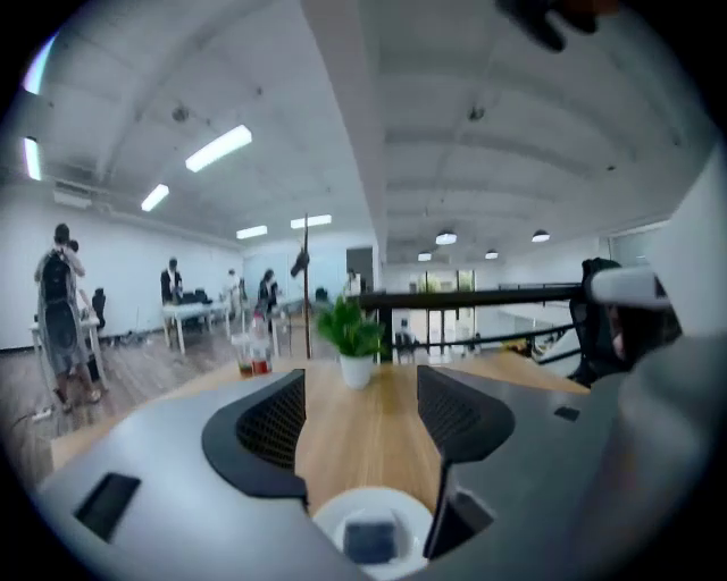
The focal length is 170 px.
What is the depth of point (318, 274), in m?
5.716
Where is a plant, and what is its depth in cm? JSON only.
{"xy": [354, 334], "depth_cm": 46.6}
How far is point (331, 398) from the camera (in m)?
0.435
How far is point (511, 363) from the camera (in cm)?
49.7
